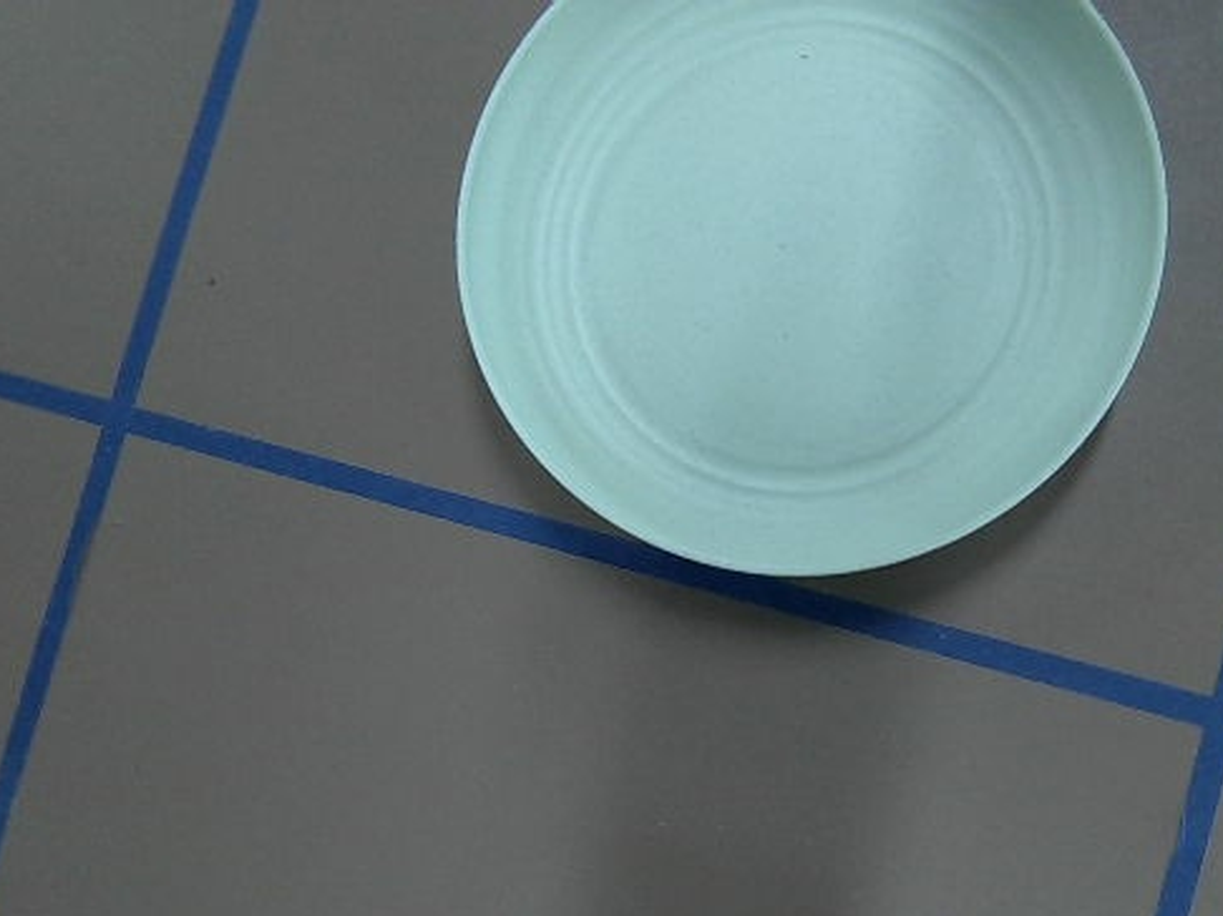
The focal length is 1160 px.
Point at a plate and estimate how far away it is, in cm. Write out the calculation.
Pixel: (811, 265)
Opposite edges: (461, 286), (1156, 286)
Size in pixels = 1156 - 461 = 695 px
Physical size ≈ 22.6 cm
Distance from the camera = focal length · physical size / size in pixels = 1160 · 22.6 / 695 = 37.7 cm
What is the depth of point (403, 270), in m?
0.42
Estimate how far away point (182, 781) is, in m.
0.42
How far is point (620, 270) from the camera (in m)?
0.41
